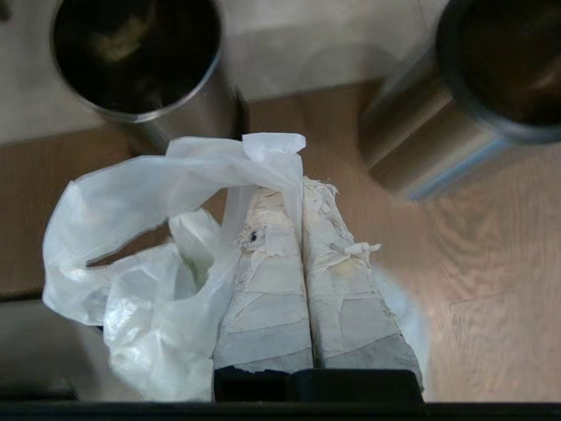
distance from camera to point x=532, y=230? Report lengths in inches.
The camera is 29.0in from point x=532, y=230.
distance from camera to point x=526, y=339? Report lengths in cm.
About 70.6cm.
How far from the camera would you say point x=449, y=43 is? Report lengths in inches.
The camera is 17.4in from point x=449, y=43.
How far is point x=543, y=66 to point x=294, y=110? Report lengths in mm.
approx 387mm
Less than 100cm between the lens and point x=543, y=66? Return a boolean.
True
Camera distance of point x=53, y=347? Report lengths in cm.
40.2cm, roughly.
